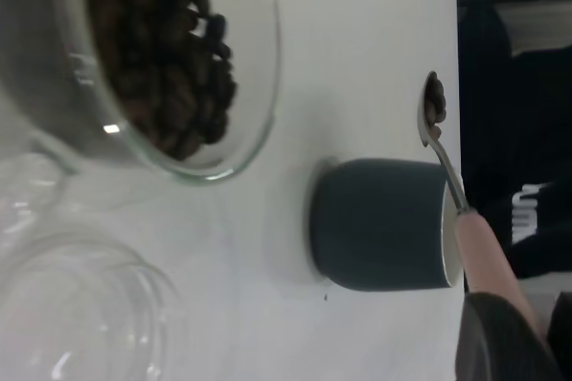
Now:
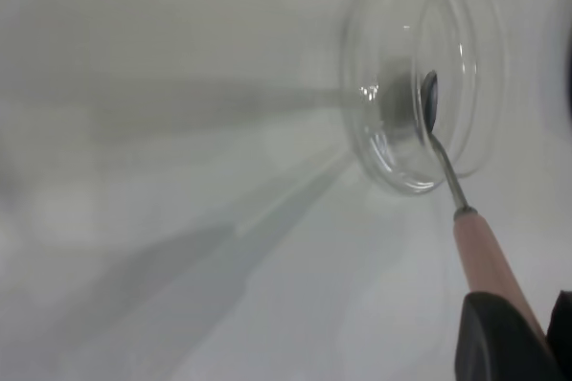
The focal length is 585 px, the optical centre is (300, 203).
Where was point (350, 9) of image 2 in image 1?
out of view
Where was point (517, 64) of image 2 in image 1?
[234, 259]
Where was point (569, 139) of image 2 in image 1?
[314, 291]
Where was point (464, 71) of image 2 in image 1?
[156, 306]
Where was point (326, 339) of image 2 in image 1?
out of view
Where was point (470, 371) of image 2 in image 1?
on the gripper
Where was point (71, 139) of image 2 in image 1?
out of view
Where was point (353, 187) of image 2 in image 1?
out of view
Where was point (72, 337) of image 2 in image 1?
out of view
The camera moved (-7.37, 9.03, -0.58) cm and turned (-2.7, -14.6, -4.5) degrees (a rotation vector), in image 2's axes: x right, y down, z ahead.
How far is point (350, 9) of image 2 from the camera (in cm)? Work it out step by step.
Match in image 1: out of view, so can't triangulate
Estimated depth ~ 20.2 cm
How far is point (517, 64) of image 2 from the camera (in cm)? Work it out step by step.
Match in image 1: (234, 259)
Lens distortion: small
Without the rotation = (234, 259) rotated by (2.7, 14.6, 4.5) degrees = (381, 232)
Disparity in y = 232 - 64 = 168 px
Pixels from centre = 232 - 203 = 29 px
Depth = (focal length * move down - pixels from centre * move ahead) / disparity = (585 * 9.03 - 29 * (-0.58)) / 168 = (5282.55 - (-16.82)) / 168 = 5299.37 / 168 = 31.5 cm
